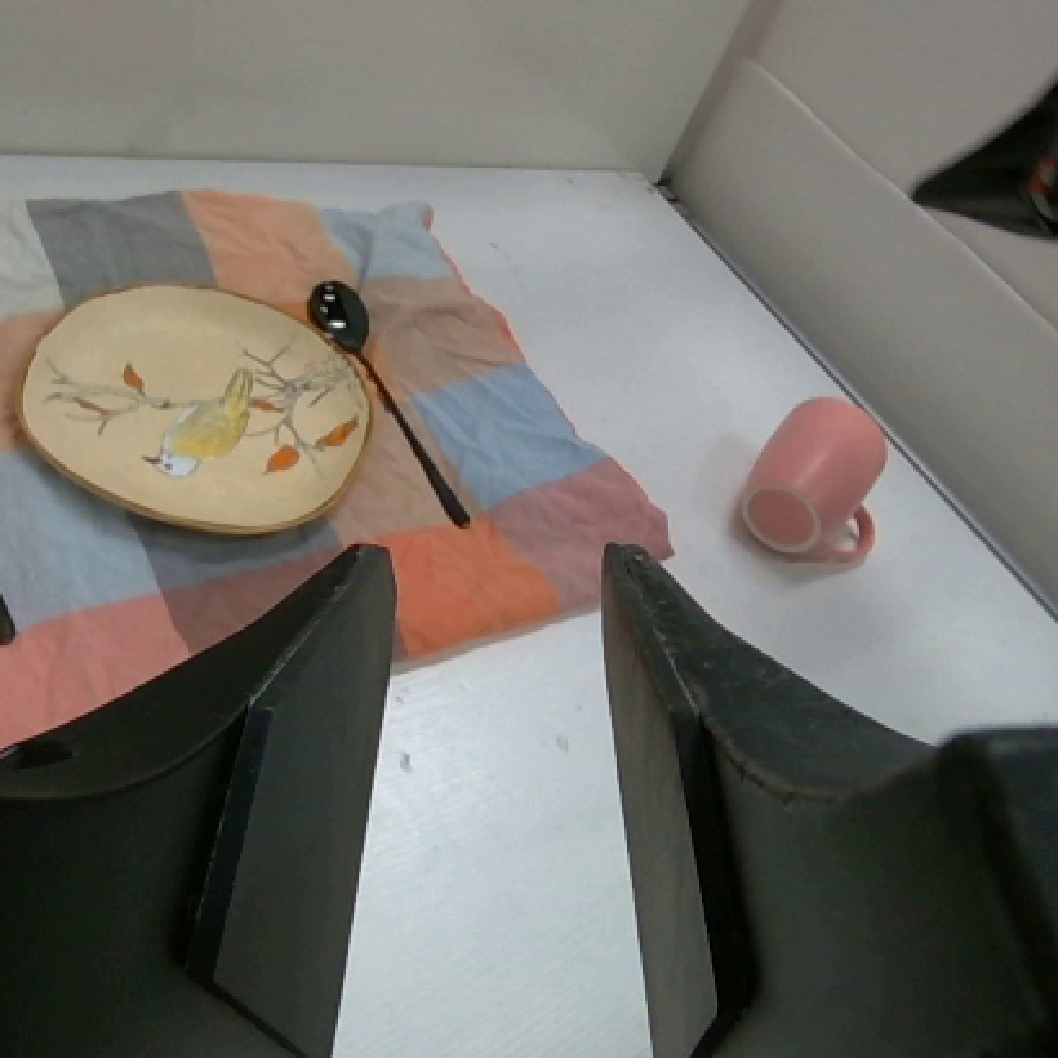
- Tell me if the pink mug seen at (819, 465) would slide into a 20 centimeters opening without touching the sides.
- yes
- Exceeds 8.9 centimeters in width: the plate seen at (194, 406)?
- yes
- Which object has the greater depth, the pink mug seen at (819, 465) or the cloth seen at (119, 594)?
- the pink mug
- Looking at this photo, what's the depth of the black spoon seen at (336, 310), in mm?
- 681 millimeters
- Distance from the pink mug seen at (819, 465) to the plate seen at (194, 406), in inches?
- 16.0 inches
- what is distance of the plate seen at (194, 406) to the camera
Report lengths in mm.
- 591 millimeters
